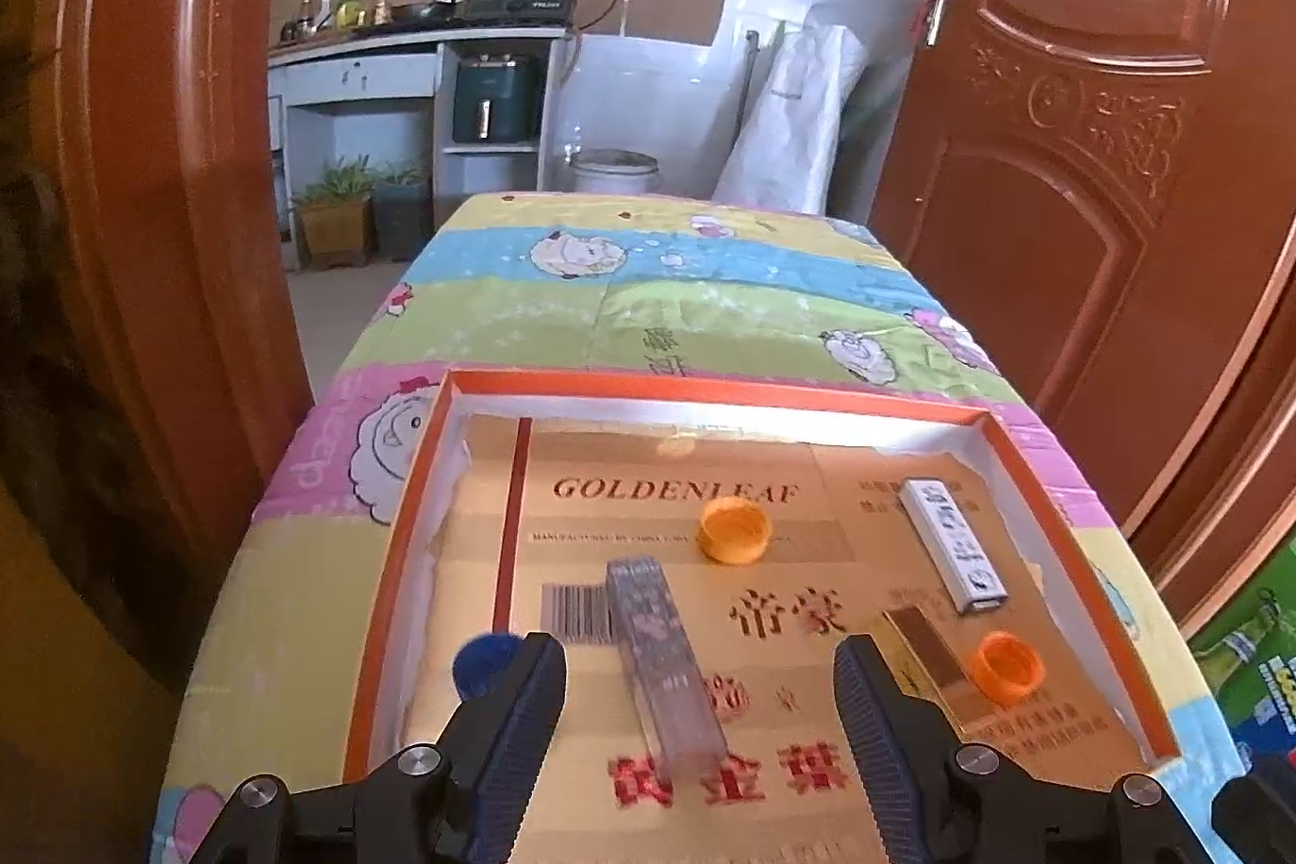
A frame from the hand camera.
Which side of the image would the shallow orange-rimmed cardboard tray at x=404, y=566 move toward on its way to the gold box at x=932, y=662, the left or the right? Right
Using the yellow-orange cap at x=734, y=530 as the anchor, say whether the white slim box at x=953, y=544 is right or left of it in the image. Right
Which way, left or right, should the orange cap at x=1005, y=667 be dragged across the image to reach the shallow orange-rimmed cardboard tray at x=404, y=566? Left
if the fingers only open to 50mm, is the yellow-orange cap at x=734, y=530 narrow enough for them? Yep
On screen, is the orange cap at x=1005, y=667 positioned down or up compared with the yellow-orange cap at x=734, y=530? Down
